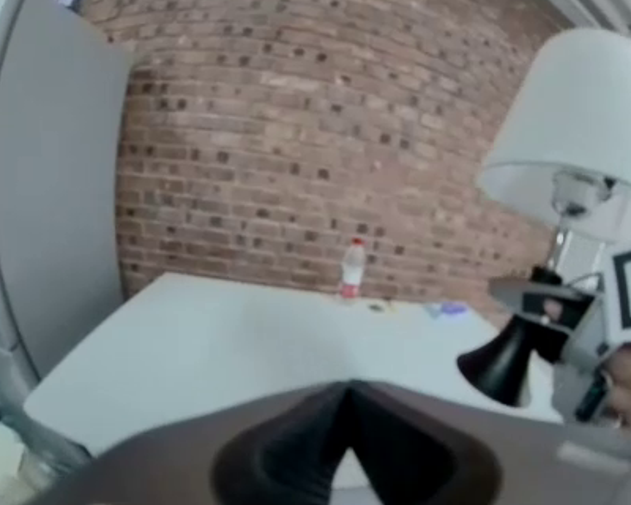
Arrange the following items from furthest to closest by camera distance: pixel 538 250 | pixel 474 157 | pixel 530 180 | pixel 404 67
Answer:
pixel 538 250 > pixel 474 157 > pixel 404 67 > pixel 530 180

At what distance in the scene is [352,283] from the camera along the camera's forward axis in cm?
71.8

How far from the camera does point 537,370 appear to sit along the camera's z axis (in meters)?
0.49

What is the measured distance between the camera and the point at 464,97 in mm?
752

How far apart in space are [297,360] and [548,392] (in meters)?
0.68

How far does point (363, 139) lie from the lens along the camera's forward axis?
802 mm

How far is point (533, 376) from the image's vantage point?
0.46m

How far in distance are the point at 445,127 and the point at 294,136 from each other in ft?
1.92

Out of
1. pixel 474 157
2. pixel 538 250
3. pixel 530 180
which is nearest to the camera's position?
pixel 530 180

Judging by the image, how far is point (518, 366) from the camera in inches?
6.78

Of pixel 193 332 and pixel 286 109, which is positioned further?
pixel 286 109

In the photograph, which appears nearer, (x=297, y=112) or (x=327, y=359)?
(x=327, y=359)

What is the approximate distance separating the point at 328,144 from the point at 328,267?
1.520 feet

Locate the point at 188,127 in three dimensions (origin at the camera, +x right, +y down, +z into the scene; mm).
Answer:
(-460, -447, 763)

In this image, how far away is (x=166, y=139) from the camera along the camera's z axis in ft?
2.52

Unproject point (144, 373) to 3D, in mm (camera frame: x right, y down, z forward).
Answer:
(-327, 221, 373)

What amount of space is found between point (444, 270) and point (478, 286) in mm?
249

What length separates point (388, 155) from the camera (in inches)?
32.31

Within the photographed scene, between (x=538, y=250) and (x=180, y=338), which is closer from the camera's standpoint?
(x=180, y=338)

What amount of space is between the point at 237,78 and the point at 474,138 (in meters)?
0.94

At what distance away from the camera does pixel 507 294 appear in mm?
184

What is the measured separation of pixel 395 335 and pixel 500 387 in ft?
1.52

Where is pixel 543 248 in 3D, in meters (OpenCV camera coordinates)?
(1.242, -0.036, 0.967)
